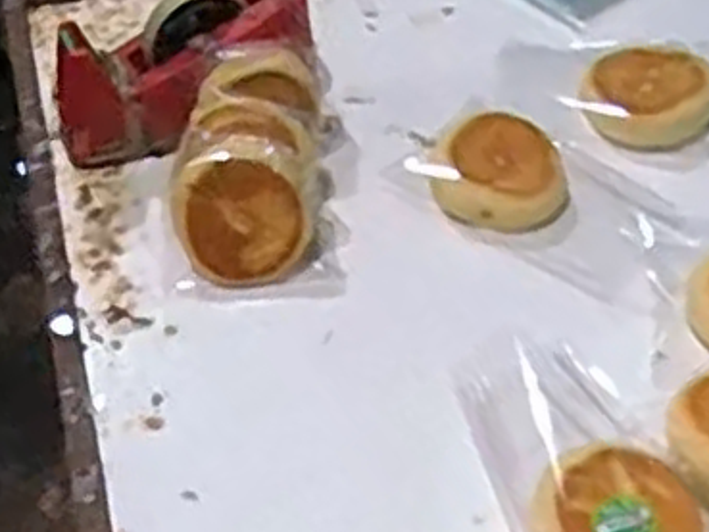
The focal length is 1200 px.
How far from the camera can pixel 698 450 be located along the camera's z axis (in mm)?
738

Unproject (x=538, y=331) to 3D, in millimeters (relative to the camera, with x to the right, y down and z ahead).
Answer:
(118, 41, 796)

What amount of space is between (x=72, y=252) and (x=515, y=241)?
320 mm

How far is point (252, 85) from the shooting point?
0.89m

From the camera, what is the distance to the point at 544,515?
28.23 inches

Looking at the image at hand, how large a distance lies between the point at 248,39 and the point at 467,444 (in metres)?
0.36

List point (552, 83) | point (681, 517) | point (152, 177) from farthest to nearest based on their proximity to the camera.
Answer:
point (552, 83), point (152, 177), point (681, 517)

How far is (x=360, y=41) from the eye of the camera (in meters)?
1.04

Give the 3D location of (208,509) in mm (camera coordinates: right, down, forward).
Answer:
(-90, 149, 736)

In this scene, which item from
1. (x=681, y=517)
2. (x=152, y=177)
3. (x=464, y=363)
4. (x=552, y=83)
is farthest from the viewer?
(x=552, y=83)

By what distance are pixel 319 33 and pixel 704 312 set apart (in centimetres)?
40.7

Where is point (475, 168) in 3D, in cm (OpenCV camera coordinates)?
(8.8, -7.3, 89.6)

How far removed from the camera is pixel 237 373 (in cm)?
80.1

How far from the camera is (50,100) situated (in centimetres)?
93.4

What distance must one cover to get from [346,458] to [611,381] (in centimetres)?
17.0

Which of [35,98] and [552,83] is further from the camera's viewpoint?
[552,83]

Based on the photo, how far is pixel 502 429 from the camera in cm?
75.6

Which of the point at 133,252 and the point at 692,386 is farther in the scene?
the point at 133,252

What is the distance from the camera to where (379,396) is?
0.78 meters

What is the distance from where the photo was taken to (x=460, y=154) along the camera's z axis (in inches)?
35.52

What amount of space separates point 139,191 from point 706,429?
42.8cm

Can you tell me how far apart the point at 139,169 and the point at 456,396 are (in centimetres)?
31.2

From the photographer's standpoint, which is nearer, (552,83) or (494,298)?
(494,298)
